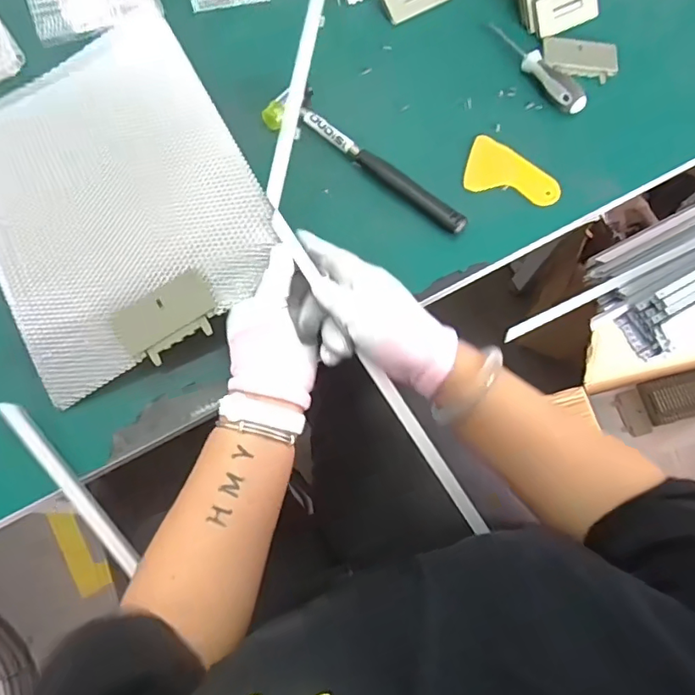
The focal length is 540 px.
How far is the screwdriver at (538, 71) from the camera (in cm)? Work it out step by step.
Edges: (490, 23), (580, 112)
Physical size across the view ≈ 14.3 cm
Size in the image = √((580 − 490)² + (112 − 23)²) = 127 px
Distance from the camera = focal length × physical size / size in the image = 540 × 14.3 / 127 = 60.8 cm
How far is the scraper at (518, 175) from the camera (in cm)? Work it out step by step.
Edges: (465, 166), (561, 190)
Physical size across the view ≈ 10.7 cm
Size in the image = √((561 − 465)² + (190 − 166)²) = 99 px
Distance from the camera = focal length × physical size / size in the image = 540 × 10.7 / 99 = 58.4 cm
